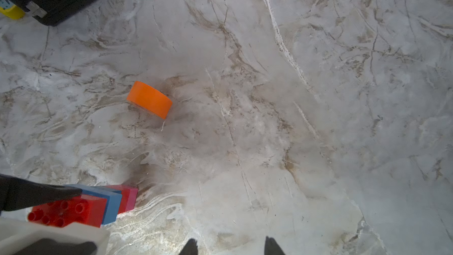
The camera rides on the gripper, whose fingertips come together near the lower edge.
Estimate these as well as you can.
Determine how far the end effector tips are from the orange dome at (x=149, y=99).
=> Roughly 240 millimeters.
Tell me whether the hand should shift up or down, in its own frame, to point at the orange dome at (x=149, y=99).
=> Up.
